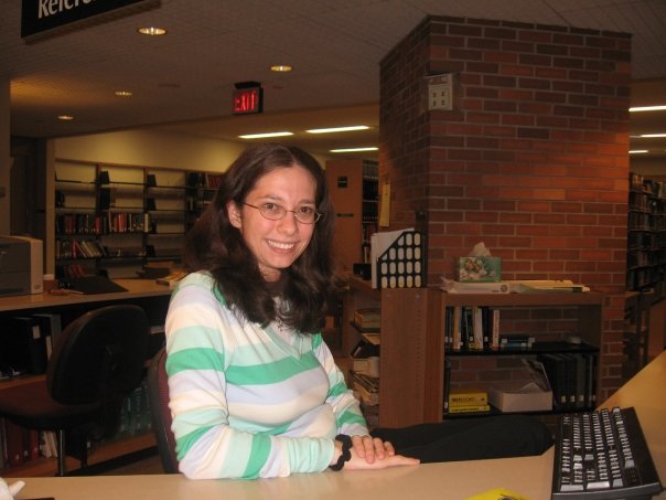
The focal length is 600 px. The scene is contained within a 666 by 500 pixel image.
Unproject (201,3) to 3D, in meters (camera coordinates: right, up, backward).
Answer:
(-0.76, 1.42, -3.47)

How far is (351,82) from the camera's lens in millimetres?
5379

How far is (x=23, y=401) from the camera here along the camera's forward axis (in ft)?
8.55

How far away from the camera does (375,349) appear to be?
4.08m

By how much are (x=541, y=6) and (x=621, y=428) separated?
9.18 ft

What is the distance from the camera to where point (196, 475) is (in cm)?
110

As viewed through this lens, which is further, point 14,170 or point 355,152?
point 355,152

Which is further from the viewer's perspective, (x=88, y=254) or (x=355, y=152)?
(x=355, y=152)

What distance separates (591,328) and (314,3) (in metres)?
2.50

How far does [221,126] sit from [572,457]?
883 cm

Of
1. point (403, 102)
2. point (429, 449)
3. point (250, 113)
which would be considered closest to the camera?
point (429, 449)

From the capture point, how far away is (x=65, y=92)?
609 centimetres

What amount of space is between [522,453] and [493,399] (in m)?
2.17

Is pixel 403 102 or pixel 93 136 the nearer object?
pixel 403 102

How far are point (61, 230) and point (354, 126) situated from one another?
4646 mm

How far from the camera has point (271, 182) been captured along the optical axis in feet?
4.48

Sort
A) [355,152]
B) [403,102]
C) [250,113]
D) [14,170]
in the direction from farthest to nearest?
[355,152] > [14,170] > [250,113] > [403,102]

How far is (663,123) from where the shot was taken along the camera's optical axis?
7.91m

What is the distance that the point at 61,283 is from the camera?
359cm

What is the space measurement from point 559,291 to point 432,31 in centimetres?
169

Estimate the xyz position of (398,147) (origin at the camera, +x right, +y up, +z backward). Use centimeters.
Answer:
(46, 71, -420)

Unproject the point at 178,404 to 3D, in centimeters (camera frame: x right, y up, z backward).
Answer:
(-29, -29, -113)

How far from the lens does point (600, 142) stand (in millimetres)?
3830
